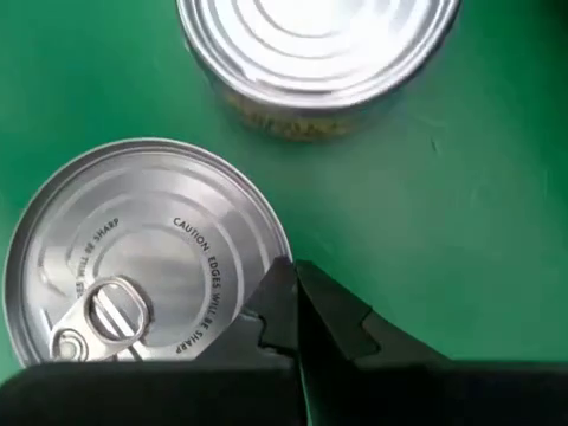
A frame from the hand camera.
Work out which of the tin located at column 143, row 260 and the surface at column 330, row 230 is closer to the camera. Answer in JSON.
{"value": "tin located at column 143, row 260"}
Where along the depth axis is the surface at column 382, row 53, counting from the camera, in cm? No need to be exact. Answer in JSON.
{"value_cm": 10}
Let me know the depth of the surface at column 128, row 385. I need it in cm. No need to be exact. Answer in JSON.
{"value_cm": 3}
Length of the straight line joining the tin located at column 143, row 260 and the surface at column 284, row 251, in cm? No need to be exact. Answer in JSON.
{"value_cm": 4}
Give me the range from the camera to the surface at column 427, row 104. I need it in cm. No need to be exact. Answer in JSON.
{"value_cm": 13}
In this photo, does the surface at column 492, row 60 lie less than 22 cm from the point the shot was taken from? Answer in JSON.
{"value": true}
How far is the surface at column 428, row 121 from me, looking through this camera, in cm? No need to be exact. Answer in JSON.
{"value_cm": 13}
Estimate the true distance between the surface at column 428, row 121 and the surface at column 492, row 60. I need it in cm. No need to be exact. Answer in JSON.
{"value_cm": 3}
